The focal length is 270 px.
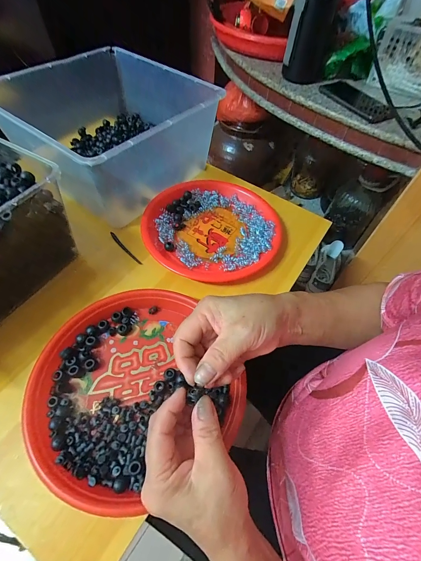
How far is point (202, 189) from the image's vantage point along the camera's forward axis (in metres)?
0.517

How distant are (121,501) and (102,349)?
165 mm

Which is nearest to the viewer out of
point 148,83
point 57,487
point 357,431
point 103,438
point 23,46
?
point 357,431

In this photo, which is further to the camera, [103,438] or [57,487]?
[103,438]

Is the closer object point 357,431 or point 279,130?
point 357,431

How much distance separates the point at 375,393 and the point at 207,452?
13.5 centimetres

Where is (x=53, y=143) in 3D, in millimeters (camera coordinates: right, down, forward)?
(-201, -175, 359)

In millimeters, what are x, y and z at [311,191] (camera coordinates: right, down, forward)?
(478, -417, 1273)

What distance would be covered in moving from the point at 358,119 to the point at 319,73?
19.4 cm

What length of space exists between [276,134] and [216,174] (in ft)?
2.234

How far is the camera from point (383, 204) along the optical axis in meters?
0.909

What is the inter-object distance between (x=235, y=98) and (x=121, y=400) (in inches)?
39.51

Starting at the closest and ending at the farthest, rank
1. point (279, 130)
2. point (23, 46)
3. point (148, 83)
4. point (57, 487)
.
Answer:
1. point (57, 487)
2. point (148, 83)
3. point (23, 46)
4. point (279, 130)

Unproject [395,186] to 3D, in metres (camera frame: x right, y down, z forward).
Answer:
(0.588, -0.297, 0.852)

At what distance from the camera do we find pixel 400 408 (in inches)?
7.24

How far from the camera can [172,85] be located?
1.716ft

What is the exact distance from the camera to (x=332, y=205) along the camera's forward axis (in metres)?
1.027

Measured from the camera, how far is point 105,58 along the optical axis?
21.89 inches

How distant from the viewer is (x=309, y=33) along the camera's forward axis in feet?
2.155

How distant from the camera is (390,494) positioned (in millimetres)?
161

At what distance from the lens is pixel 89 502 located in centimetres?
24.7

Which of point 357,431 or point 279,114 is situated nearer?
point 357,431

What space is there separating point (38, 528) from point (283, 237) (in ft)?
1.553
